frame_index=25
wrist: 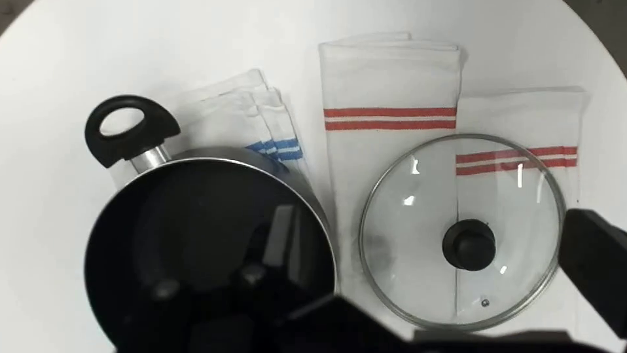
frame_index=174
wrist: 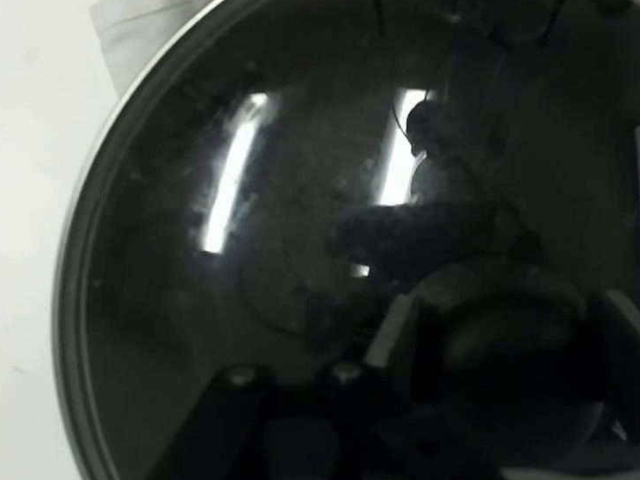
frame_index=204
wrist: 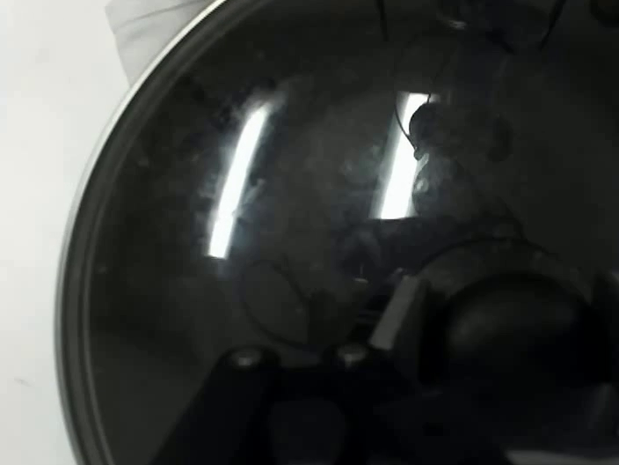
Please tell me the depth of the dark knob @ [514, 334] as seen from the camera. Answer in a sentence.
The dark knob @ [514, 334] lies at roughly 5.9 inches from the camera.

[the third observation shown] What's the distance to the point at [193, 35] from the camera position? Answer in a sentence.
The range from the camera to the point at [193, 35] is 7.9 inches.

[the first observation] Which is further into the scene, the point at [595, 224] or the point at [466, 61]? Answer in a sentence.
Of the pair the point at [595, 224] and the point at [466, 61], the one farther out is the point at [466, 61].

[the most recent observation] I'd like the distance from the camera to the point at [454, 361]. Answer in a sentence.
The camera sees the point at [454, 361] at a depth of 6.0 inches.

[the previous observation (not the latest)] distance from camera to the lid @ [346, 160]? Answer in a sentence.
The scene depth at the lid @ [346, 160] is 8.6 inches.

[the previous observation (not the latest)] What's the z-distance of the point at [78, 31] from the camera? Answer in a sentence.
The point at [78, 31] is at a depth of 12.6 inches.

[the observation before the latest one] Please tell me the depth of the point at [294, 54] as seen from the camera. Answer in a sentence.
The estimated depth of the point at [294, 54] from the camera is 8.3 inches.

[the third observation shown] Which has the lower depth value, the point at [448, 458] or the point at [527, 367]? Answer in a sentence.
Depth-wise, of the point at [448, 458] and the point at [527, 367], the nearer is the point at [448, 458].

